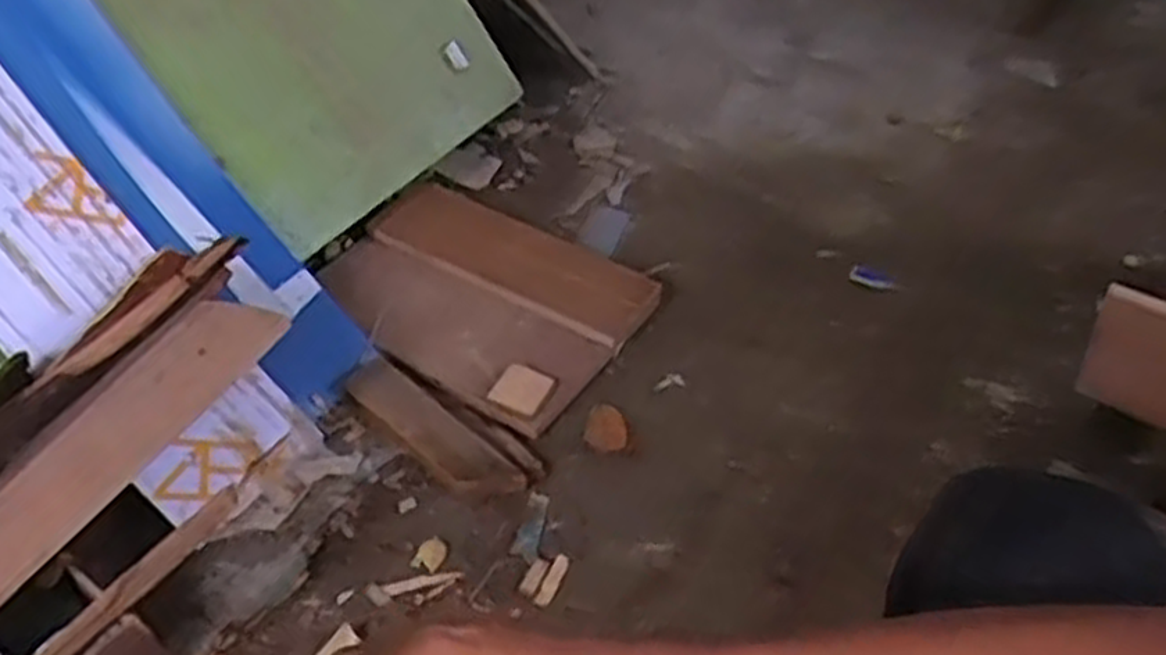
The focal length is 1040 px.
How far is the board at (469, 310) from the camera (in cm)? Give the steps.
Endpoints: (354, 245), (603, 368)
Real span ≈ 33.8 cm
Span in the image = √((603 - 354)² + (368 - 245)²) = 278 px
Depth = focal length · real span / span in the image = 1040 · 33.8 / 278 = 126.4 cm
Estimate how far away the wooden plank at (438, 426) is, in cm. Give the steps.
Endpoints: (356, 368), (509, 492)
Real span ≈ 21.1 cm
Span in the image = √((509 - 356)² + (492 - 368)²) = 197 px
Depth = focal length · real span / span in the image = 1040 · 21.1 / 197 = 111.4 cm
